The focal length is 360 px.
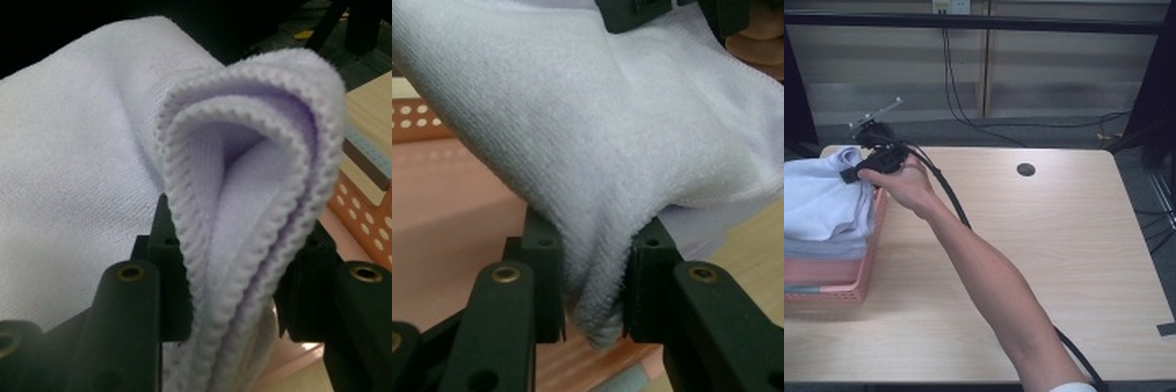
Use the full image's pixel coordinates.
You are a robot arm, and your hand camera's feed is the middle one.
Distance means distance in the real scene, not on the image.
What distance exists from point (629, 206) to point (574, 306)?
0.031 m

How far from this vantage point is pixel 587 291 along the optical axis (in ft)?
0.298

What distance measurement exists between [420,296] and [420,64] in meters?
0.193

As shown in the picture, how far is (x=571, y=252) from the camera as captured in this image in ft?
0.295

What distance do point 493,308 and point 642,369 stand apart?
16.2 cm

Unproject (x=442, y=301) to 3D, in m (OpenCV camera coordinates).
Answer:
(-0.108, 0.078, 0.252)

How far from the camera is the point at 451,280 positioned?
26.5cm

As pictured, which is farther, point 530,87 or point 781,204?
point 781,204

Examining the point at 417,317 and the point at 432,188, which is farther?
the point at 432,188

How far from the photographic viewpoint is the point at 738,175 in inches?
5.59

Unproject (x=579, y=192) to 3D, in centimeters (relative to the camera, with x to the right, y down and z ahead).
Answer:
(-0.2, -0.1, 8.9)

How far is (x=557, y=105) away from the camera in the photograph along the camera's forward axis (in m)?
0.092

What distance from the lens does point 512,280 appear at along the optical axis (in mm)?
69

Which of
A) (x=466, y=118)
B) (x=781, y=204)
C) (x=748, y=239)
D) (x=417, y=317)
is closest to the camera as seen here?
(x=466, y=118)

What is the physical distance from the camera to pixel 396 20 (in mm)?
99

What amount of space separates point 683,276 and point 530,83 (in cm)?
6.0

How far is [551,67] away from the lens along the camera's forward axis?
0.315 ft

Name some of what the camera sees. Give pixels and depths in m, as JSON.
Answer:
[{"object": "towel", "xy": [596, 139], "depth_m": 0.092}]
